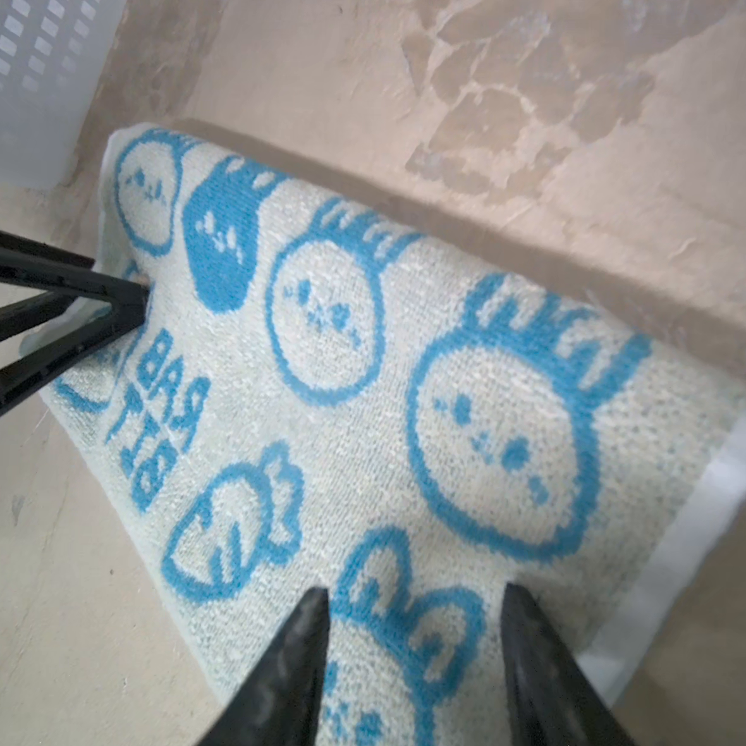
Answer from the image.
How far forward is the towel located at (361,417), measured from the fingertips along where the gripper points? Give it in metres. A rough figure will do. 0.04 m
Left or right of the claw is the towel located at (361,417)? left
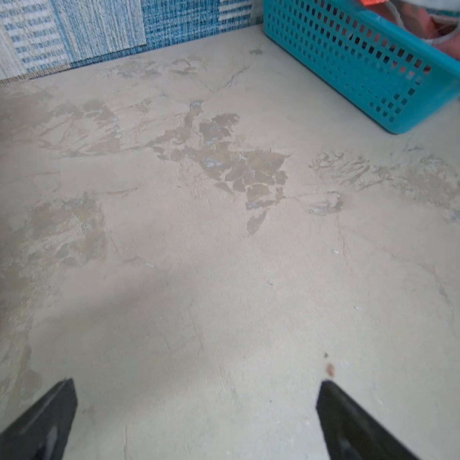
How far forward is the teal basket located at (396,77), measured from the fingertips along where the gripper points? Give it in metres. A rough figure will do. 0.27 m
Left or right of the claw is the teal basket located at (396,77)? right
